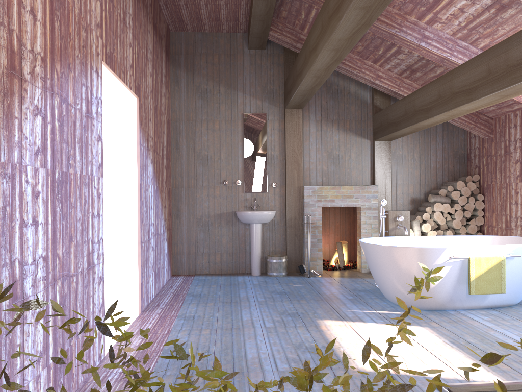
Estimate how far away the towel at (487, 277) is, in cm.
425.6
